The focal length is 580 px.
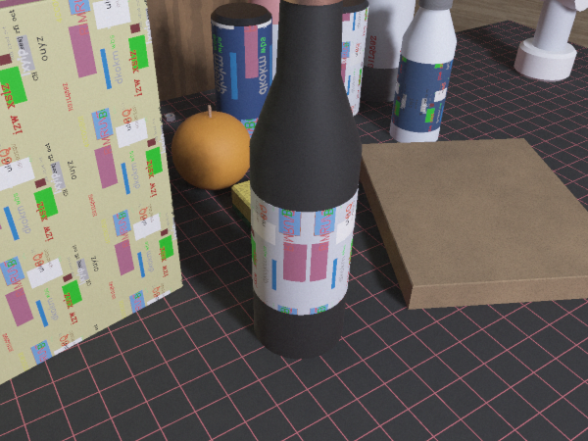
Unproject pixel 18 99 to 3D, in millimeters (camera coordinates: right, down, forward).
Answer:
(-131, -58, 276)

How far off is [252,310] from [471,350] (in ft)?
0.484

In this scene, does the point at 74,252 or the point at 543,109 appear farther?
the point at 543,109

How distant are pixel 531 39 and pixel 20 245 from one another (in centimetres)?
67.2

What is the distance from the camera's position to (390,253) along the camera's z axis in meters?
0.444

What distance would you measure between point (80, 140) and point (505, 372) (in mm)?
286

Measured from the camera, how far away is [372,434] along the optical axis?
32.6cm

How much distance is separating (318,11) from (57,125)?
0.472 ft

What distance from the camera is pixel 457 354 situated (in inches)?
14.72

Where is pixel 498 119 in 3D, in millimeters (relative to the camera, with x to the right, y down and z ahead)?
(225, -112, 643)

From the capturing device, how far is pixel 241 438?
32.2 cm

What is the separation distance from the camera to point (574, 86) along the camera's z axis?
2.356 ft

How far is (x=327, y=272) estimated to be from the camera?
329mm

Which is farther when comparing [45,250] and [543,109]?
[543,109]

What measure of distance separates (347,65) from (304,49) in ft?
1.105

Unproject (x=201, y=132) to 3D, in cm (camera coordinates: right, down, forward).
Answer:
(-7.6, -7.2, 47.8)

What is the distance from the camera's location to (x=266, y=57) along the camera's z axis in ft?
1.672

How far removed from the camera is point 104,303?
1.223 ft

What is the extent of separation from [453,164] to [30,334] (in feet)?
1.201

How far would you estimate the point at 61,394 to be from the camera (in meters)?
0.342
